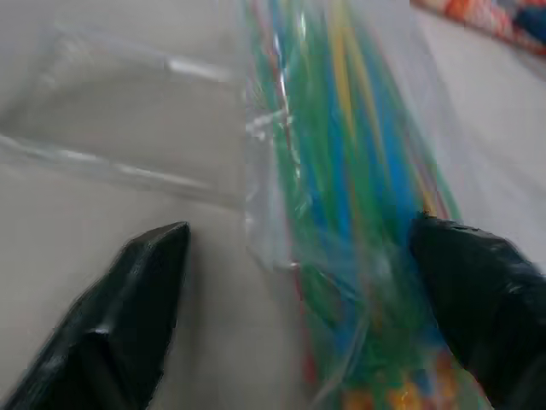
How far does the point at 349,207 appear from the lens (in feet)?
0.315

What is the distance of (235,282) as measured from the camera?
9.7 centimetres

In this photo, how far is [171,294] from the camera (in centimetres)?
7.9

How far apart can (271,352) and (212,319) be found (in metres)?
0.018

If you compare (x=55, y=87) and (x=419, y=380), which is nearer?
(x=419, y=380)

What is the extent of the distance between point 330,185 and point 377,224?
0.056ft

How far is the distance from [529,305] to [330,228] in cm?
4.6

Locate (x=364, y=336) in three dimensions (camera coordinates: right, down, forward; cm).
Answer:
(2.4, 3.2, 8.2)

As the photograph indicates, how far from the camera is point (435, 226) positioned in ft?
0.272

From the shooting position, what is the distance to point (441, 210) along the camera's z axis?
0.354 feet

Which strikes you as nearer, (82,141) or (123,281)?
(123,281)

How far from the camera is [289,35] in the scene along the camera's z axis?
0.401 feet

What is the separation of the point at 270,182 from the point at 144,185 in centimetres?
4.2

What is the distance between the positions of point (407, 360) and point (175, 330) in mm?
59

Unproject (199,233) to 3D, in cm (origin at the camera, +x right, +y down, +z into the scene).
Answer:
(-2.1, 0.9, 10.3)

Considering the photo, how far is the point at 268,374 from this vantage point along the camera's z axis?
8.7 centimetres

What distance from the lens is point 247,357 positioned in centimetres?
8.8

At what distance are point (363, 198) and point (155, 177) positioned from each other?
66 mm

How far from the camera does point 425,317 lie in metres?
0.086

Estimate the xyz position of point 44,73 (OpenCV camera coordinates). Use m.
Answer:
(-0.083, -0.049, 0.124)

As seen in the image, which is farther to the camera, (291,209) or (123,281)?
(291,209)
